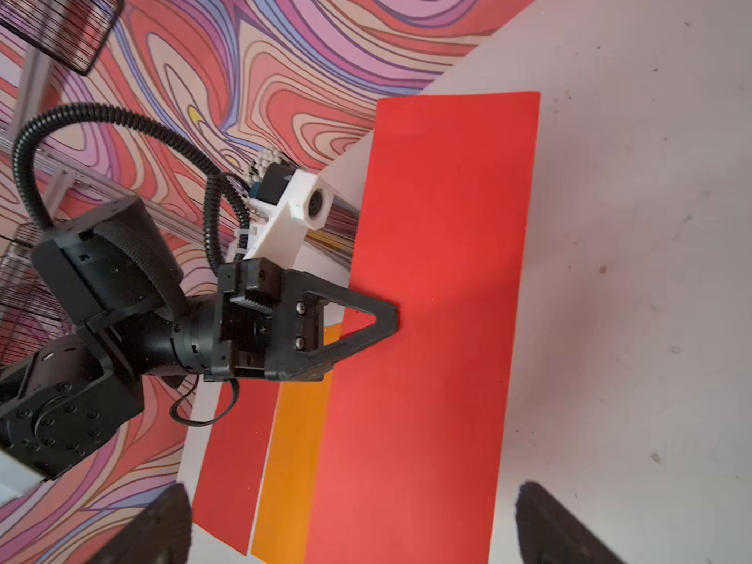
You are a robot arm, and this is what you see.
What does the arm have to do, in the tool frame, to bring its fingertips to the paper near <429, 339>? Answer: 1.6in right; 1.2in down; 4.9in forward
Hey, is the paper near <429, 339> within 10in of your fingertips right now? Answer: yes
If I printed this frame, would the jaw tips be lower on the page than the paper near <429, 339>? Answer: yes
